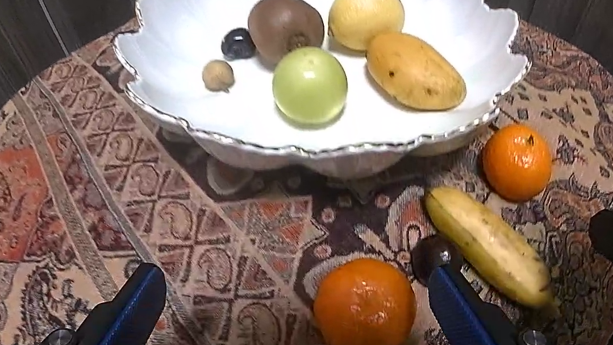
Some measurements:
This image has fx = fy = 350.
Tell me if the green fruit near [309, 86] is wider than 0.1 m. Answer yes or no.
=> no
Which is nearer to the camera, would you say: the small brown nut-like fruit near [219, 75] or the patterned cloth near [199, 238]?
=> the patterned cloth
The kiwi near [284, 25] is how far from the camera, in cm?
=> 22.8 cm
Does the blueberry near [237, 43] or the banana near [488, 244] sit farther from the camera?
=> the blueberry
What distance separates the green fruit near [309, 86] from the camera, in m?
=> 0.202 m
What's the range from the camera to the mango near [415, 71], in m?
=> 0.210 m
